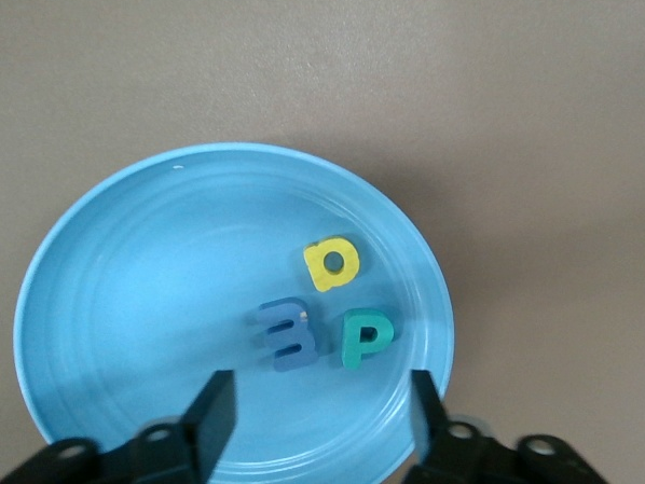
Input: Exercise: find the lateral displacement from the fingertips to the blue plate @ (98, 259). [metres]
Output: left: 0.103 metres
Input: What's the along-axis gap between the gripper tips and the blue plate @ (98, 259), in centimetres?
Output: 2.8 centimetres
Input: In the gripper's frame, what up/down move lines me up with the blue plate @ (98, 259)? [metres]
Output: up: 0.047 metres
